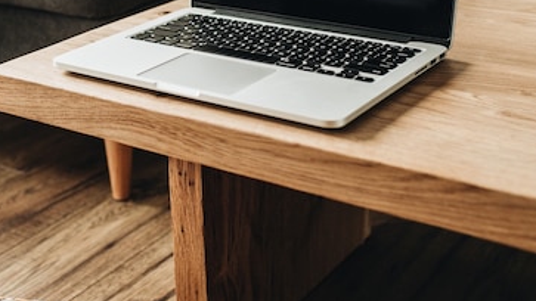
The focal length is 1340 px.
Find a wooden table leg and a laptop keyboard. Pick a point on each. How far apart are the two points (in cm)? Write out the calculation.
Wooden table leg: at (248, 254), depth ≈ 145.3 cm
Laptop keyboard: at (281, 45), depth ≈ 133.8 cm
Gap across the image ≈ 23.0 cm
Depth gap = 145.3 - 133.8 = 11.5 cm
Straight-line distance = sqrt(gap across the image^2 + depth gap^2) = sqrt(23.0^2 + 11.5^2) = 25.7 cm
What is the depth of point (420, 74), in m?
1.287
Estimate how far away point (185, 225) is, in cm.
136.4
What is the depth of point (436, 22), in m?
1.323
